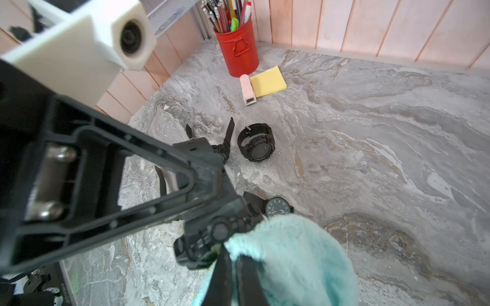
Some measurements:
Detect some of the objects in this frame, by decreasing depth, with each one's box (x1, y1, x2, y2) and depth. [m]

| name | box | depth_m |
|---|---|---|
| yellow sticky note pad | [250, 66, 287, 97] | 0.432 |
| red metal cup | [215, 19, 259, 78] | 0.421 |
| pink stapler | [240, 74, 256, 106] | 0.400 |

